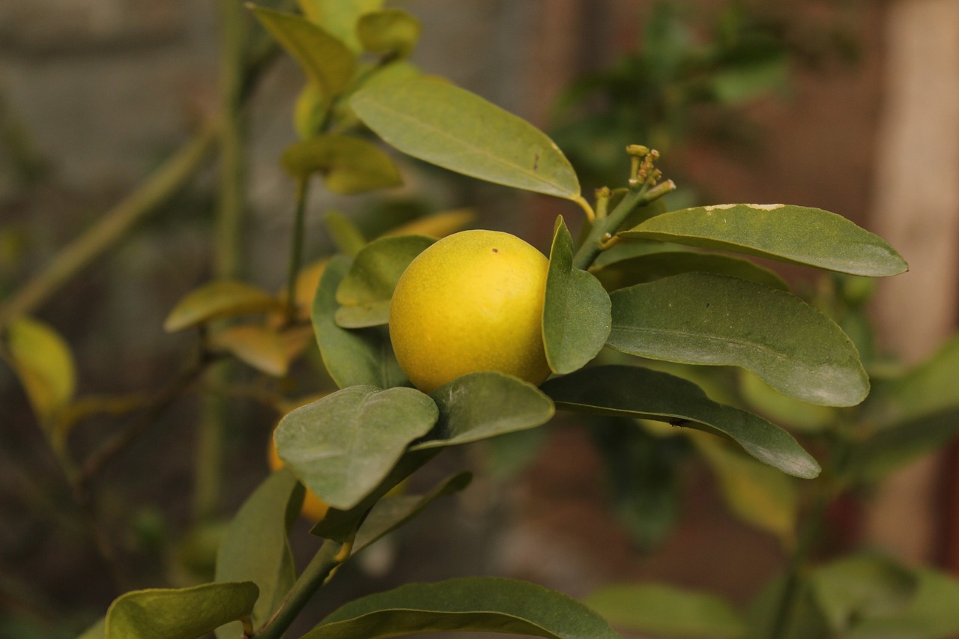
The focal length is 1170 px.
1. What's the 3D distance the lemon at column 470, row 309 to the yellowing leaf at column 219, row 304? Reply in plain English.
In the real scene, the lemon at column 470, row 309 and the yellowing leaf at column 219, row 304 are separated by 0.135 m, point to point.
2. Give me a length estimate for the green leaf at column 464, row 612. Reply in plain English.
The longest visible dimension of the green leaf at column 464, row 612 is 0.069 m.
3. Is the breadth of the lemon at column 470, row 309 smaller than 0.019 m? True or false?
false
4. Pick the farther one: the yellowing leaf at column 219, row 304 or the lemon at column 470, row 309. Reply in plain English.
Of the yellowing leaf at column 219, row 304 and the lemon at column 470, row 309, the one sitting further away is the yellowing leaf.
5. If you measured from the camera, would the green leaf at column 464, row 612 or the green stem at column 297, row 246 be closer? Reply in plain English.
Measured from the camera, the closer of the green leaf at column 464, row 612 and the green stem at column 297, row 246 is the green leaf.
